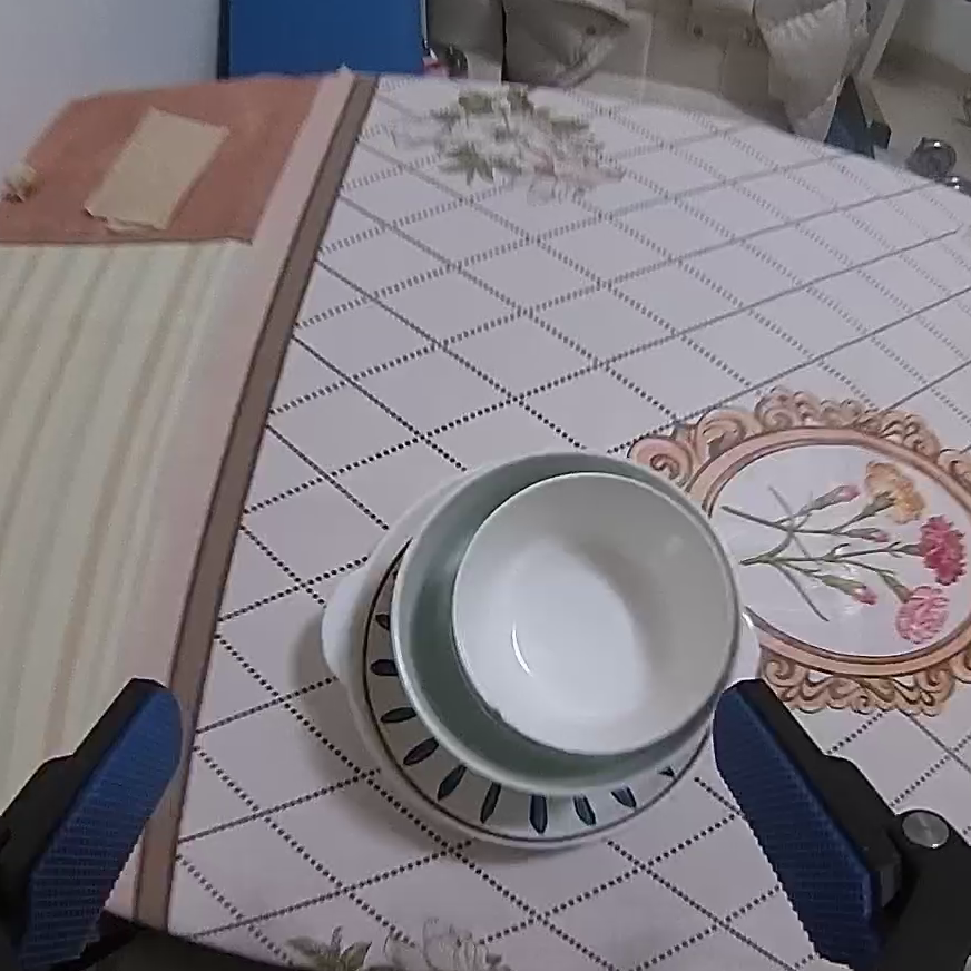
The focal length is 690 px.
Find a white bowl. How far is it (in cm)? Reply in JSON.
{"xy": [596, 623], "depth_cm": 27.8}
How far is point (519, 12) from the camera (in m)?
0.915
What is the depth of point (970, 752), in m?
0.330
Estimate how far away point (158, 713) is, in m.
0.111
